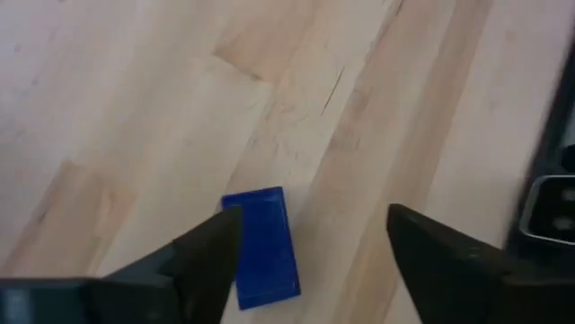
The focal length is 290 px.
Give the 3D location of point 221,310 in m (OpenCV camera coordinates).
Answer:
(-0.020, 0.042, 0.084)

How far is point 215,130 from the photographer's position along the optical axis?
0.175m

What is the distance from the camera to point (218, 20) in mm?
183

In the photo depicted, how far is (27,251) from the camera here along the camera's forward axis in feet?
0.497

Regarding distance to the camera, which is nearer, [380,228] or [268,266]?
[268,266]

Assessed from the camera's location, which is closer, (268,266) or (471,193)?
(268,266)

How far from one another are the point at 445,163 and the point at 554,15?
0.165 meters

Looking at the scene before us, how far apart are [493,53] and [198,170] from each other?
23.2 cm

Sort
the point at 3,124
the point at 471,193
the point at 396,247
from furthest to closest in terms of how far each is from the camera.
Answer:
1. the point at 471,193
2. the point at 3,124
3. the point at 396,247

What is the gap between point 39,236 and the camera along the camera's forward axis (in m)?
0.153

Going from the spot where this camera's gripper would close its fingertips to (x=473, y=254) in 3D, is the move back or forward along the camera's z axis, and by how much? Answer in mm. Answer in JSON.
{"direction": "back", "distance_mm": 42}

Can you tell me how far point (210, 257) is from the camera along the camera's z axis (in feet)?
0.241

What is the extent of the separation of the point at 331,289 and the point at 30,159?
18.4 cm

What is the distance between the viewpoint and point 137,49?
17.2cm

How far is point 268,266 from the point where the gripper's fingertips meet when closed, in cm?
6.3

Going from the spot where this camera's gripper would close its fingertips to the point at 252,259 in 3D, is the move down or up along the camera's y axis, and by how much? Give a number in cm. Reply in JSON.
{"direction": "down", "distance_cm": 3.1}

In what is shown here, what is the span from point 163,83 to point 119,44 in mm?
34

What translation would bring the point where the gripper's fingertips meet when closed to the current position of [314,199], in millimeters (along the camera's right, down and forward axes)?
(5, 2, 71)

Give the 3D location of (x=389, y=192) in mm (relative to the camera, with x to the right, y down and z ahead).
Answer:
(65, 18, 190)

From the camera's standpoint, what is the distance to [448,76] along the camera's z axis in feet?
0.689

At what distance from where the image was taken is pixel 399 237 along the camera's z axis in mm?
96

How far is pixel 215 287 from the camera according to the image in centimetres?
7.7

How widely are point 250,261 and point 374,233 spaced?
0.081 m

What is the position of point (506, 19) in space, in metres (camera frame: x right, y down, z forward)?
(0.169, -0.114, 0.225)

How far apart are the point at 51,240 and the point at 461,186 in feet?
0.823

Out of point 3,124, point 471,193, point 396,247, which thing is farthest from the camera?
point 471,193

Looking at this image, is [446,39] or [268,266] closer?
[268,266]
